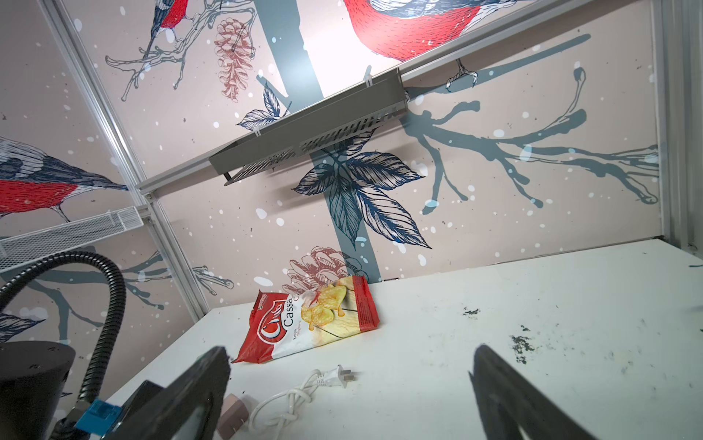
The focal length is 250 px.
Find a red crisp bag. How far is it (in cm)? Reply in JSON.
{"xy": [294, 323], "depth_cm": 50.7}
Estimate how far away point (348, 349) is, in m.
0.440
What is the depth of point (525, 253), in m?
0.543
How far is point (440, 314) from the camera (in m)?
0.447
